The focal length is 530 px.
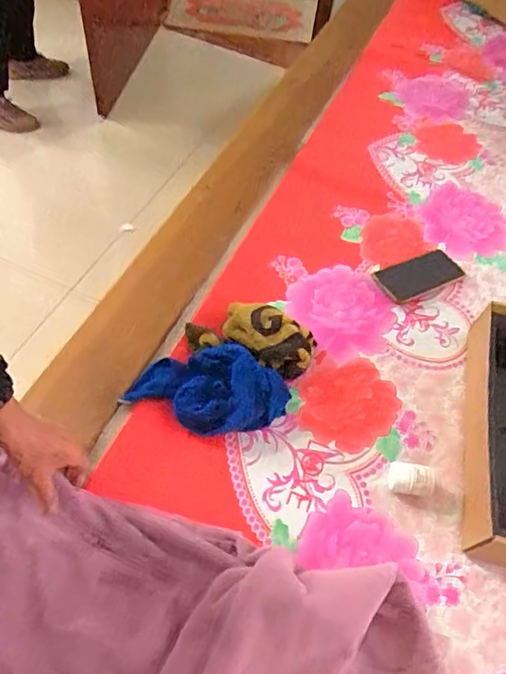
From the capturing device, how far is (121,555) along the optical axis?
1.960ft

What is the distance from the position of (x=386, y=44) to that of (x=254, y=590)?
1192 millimetres

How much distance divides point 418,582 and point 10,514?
0.48 meters

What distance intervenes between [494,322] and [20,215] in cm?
198.1

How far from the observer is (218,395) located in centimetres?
70.3

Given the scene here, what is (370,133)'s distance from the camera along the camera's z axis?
1.08m

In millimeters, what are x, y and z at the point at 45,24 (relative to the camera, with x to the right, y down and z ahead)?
(-802, -1205, 2033)

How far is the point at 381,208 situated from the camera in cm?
96.3

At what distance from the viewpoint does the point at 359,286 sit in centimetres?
86.8

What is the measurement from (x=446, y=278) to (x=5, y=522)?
736 mm

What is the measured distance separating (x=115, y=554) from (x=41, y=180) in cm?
182.7

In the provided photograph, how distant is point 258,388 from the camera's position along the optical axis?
0.72 meters

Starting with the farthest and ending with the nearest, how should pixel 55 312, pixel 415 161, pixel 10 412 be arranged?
1. pixel 55 312
2. pixel 415 161
3. pixel 10 412

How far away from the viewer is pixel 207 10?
2346 millimetres

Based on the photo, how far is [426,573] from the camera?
0.64 meters

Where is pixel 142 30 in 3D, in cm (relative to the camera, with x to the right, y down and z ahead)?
(-39.0, -108.3, 186.4)

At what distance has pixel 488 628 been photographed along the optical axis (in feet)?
1.99

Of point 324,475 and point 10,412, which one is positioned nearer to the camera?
point 10,412

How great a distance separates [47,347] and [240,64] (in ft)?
4.58

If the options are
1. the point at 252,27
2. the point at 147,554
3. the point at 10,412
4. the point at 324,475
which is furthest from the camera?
the point at 252,27

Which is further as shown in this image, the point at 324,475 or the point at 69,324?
the point at 69,324

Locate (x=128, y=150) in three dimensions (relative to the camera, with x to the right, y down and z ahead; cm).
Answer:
(-44.5, -66.5, 188.2)

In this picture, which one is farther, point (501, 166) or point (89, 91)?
point (89, 91)
